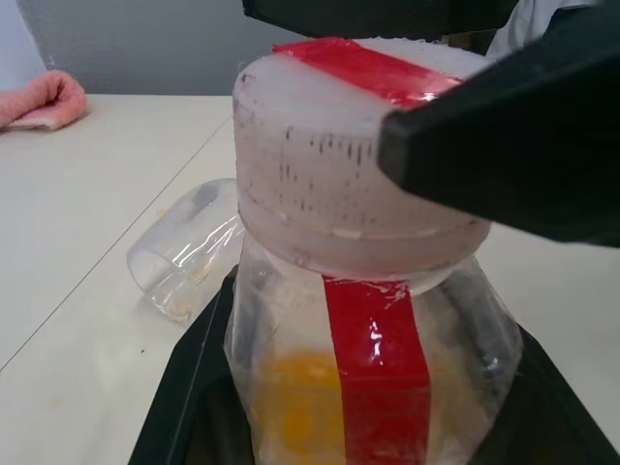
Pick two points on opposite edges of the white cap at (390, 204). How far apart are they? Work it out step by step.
Physical size ≈ 4.2 cm
Endpoints: (235, 134), (479, 245)
Size in the image = √((479 - 235)² + (245 - 134)²) = 268 px
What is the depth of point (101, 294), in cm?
25.8
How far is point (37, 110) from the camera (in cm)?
53.1
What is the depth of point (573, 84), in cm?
3.5
